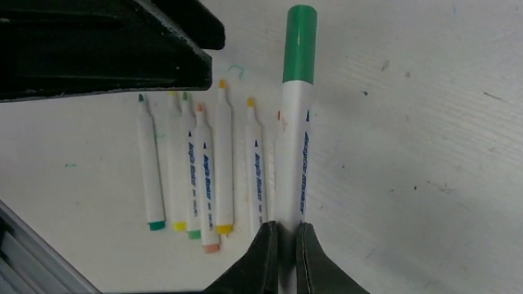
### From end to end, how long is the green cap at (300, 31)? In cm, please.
3.0

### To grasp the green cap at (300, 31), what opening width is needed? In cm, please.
1.1

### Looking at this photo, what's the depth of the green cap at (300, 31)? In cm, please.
14.3

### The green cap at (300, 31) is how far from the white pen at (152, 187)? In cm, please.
20.1

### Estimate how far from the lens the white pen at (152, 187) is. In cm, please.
29.2

